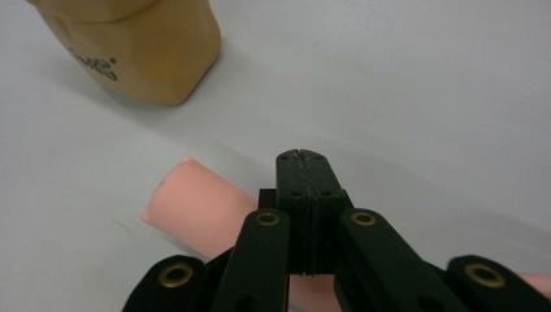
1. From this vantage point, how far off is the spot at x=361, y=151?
139 millimeters.
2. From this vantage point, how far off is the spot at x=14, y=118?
166 millimeters.
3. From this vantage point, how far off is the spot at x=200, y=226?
99 millimeters.
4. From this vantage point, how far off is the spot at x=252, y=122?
151 millimeters.
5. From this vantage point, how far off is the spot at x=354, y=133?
144 millimeters.
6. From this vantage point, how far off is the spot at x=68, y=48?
132 millimeters.
